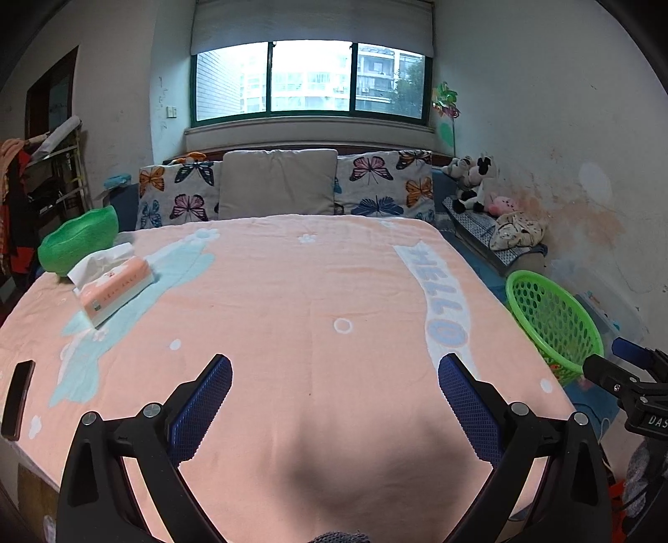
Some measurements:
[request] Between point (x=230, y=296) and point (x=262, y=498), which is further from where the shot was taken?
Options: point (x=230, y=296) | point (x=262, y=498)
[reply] point (x=230, y=296)
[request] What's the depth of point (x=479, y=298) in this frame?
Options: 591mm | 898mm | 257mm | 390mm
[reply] 390mm
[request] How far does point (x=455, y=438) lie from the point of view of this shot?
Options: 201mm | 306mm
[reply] 201mm
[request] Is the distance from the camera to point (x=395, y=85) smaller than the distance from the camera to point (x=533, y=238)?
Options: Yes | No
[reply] No
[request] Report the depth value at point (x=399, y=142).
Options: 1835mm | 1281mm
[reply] 1835mm
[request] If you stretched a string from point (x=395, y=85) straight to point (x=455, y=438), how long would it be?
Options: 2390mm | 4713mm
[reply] 2390mm
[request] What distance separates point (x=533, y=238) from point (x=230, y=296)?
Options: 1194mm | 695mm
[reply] 1194mm
